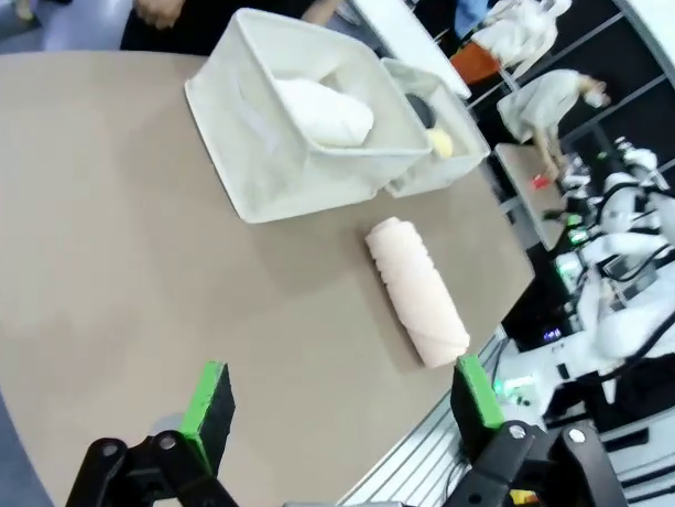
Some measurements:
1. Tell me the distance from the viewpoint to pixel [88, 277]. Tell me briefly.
0.297 m from the camera.
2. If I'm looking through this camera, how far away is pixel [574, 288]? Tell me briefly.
Around 1.787 m.
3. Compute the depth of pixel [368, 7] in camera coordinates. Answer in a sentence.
It's about 1.189 m away.
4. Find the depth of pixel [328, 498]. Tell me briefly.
0.354 m or so.
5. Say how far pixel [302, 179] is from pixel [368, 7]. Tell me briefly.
Looks like 1.104 m.
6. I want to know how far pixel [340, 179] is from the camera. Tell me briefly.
Close to 0.471 m.
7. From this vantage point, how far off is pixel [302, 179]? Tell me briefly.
About 0.408 m from the camera.
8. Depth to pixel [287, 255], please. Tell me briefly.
Looks like 0.467 m.
